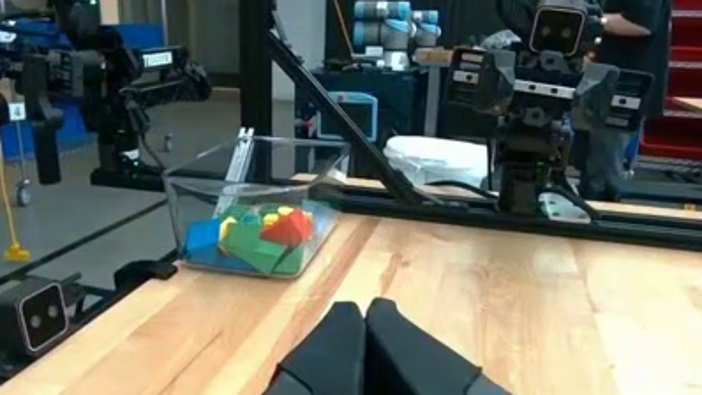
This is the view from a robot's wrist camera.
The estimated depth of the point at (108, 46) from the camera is 85.7 cm.
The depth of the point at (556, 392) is 40.8 cm.
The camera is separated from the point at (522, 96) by 58.2 cm.
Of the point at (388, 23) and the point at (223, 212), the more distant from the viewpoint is the point at (388, 23).
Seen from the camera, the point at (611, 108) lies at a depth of 57.1 cm.
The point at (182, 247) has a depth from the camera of 58.2 cm.
